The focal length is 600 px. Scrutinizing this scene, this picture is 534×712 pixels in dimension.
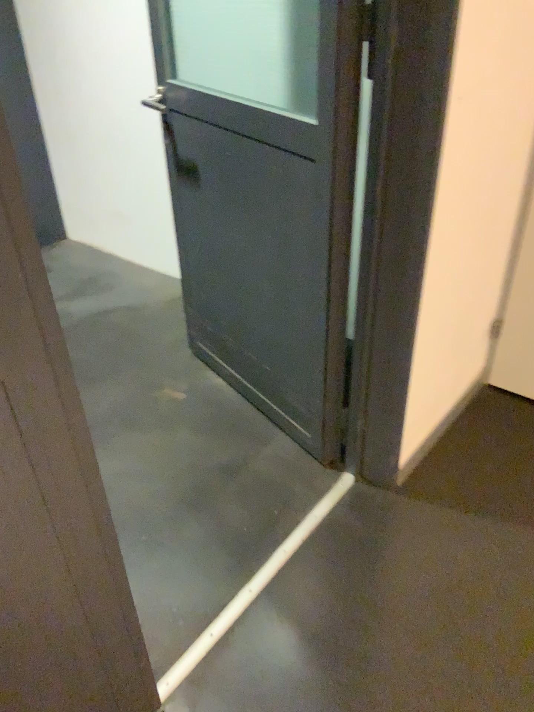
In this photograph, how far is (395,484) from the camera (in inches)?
71.5

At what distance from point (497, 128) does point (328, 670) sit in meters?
1.38

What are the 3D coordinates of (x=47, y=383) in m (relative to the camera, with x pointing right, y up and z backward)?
(-0.29, -0.05, -0.78)

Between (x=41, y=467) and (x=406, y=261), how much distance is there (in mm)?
936

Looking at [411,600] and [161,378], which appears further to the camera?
[161,378]

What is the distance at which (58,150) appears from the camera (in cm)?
320

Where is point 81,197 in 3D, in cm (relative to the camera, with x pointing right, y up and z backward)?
(-102, 83, -327)

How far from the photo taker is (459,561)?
5.27 ft

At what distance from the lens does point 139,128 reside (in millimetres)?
2742

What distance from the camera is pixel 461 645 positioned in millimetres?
1414

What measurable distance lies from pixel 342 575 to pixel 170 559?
0.47 m

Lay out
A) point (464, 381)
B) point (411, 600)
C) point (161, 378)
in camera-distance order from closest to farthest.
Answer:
point (411, 600) < point (464, 381) < point (161, 378)

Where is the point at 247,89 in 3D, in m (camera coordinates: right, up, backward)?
(-0.05, 0.67, -1.55)

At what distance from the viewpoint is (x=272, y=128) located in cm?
151

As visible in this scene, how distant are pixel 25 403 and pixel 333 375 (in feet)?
3.47

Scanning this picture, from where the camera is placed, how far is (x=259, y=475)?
74.4 inches

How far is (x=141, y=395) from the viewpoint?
226 cm

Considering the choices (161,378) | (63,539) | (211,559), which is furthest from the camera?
(161,378)

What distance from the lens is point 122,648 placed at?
3.73ft

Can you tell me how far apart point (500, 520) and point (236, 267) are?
1097mm

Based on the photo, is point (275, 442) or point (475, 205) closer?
point (475, 205)

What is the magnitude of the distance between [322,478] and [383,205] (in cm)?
89

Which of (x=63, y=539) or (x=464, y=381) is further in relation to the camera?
(x=464, y=381)
